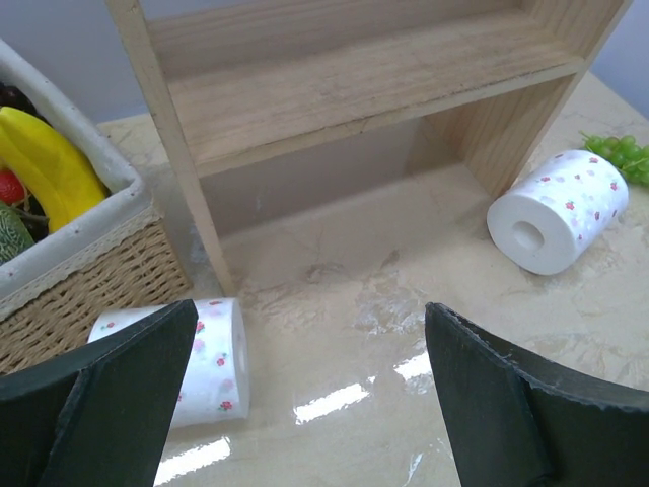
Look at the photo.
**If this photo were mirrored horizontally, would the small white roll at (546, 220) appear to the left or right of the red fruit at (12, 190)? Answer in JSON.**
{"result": "left"}

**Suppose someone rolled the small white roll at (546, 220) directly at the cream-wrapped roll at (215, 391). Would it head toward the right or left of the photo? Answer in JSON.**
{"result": "left"}

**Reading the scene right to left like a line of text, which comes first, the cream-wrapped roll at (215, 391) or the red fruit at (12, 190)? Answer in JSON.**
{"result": "the cream-wrapped roll"}

